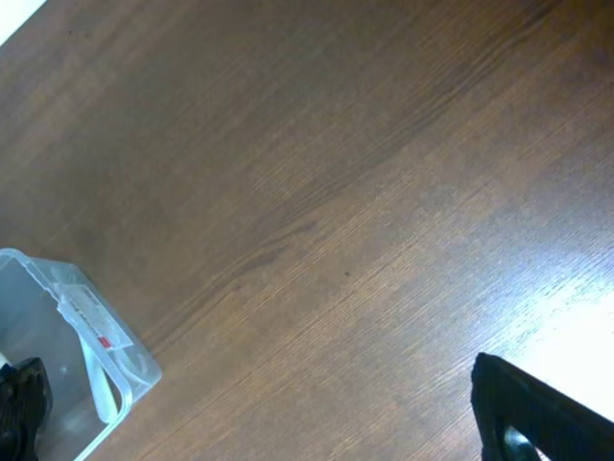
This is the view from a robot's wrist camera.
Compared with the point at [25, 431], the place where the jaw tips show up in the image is higher.
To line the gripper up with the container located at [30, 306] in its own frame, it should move 248 mm left and 199 mm down.
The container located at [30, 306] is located 444 mm from the end effector's fingertips.
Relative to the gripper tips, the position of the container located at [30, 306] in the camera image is higher.
